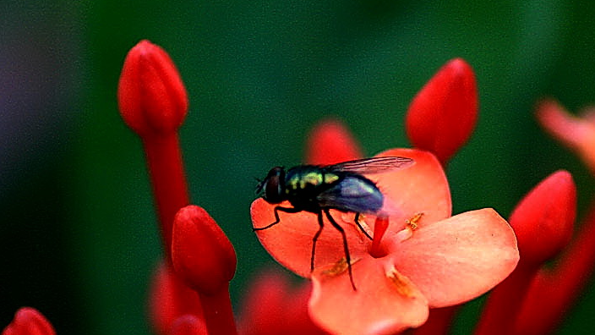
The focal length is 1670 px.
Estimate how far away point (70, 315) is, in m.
0.122
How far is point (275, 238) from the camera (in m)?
0.088
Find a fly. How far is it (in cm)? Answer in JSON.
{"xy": [329, 193], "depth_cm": 8.7}
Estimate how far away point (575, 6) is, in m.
0.127
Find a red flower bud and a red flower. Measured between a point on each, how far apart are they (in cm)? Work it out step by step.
Red flower bud: pixel (444, 111), depth ≈ 9.8 cm
Red flower: pixel (395, 258), depth ≈ 8.7 cm
Gap in the image plane ≈ 0.9 cm
Depth gap = 9.8 - 8.7 = 1.1 cm
Straight-line distance = sqrt(gap in the image plane^2 + depth gap^2) = sqrt(0.9^2 + 1.1^2) = 1.4 cm
